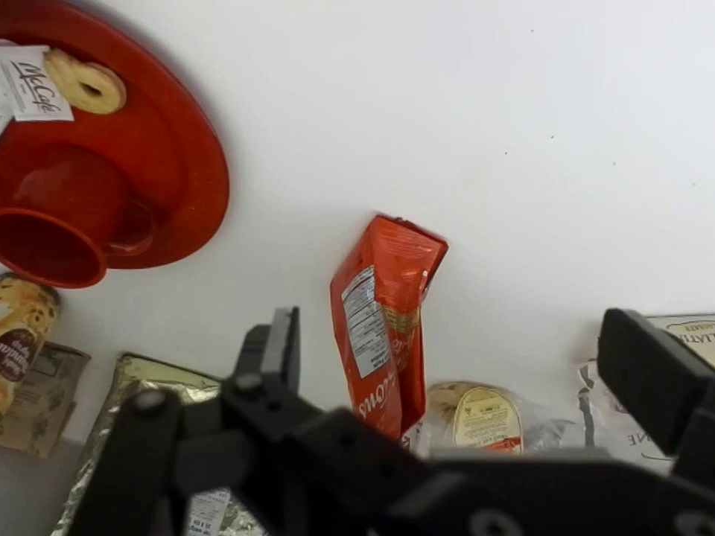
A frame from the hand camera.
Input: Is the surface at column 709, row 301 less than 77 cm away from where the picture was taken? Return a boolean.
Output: true
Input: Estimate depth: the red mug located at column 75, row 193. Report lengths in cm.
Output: 40.0
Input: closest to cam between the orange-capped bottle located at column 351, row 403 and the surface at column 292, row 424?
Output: no orange-capped bottle visible
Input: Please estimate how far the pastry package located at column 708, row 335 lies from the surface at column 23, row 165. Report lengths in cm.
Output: 61.1
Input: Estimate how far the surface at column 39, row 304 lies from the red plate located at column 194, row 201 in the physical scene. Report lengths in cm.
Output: 24.7
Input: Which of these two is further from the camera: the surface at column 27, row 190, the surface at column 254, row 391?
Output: surface at column 27, row 190
